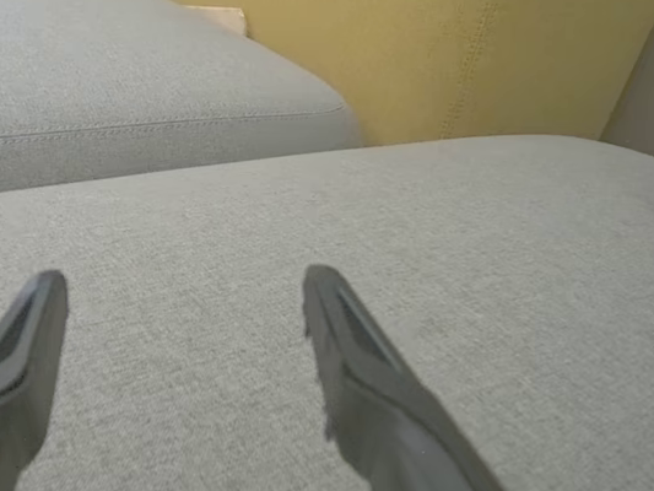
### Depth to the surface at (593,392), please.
233 mm

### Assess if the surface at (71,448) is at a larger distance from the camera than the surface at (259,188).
no

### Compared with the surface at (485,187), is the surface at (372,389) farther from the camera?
no

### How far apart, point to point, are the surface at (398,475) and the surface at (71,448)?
112 mm

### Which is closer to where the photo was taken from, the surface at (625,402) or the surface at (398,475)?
the surface at (398,475)

